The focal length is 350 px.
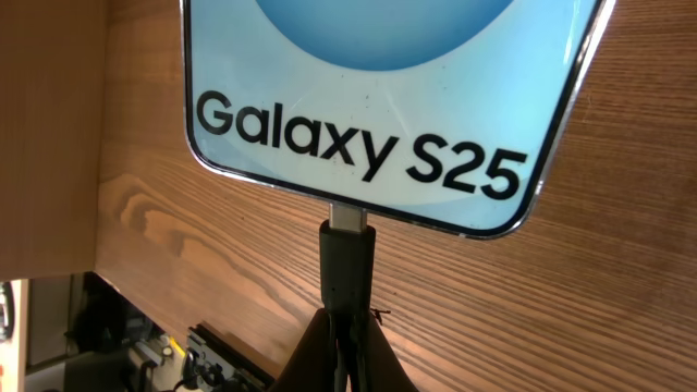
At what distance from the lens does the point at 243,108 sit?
69 millimetres

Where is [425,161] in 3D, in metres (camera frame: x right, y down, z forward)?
(0.014, -0.006, 0.063)

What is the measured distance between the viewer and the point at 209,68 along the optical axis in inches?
2.67

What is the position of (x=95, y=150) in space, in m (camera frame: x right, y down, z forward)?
(-0.514, -0.092, 0.721)

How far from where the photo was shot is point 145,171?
24.19 inches

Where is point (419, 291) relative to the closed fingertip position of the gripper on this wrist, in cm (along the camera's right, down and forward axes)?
(6.9, 5.3, 22.9)

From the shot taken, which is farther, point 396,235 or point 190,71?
point 396,235

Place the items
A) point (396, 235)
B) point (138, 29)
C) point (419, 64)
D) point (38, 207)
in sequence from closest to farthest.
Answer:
point (419, 64) → point (396, 235) → point (138, 29) → point (38, 207)

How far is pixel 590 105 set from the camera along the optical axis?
9.66 inches

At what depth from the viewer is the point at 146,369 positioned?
2.259 meters

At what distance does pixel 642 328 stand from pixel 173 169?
0.590 meters

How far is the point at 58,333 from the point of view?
2053mm

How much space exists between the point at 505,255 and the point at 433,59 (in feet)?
0.850

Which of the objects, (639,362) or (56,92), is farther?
(56,92)

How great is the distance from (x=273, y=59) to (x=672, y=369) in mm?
306

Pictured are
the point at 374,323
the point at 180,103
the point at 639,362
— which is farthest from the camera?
the point at 180,103

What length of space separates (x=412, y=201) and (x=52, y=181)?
2.763ft

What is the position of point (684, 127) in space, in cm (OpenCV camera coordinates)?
(21.1, -4.2, 21.8)

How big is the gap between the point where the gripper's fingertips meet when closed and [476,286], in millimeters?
231

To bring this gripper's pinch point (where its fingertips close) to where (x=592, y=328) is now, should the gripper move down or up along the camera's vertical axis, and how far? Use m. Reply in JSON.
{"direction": "down", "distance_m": 0.060}

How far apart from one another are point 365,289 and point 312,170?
0.034 meters

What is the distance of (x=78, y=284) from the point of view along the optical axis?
6.749 ft

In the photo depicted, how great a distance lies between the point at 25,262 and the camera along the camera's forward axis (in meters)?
0.670

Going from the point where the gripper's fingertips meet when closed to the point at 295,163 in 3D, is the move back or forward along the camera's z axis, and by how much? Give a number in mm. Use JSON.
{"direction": "back", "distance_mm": 25}

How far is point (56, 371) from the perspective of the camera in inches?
80.91

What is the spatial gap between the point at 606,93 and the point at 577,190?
0.069 metres
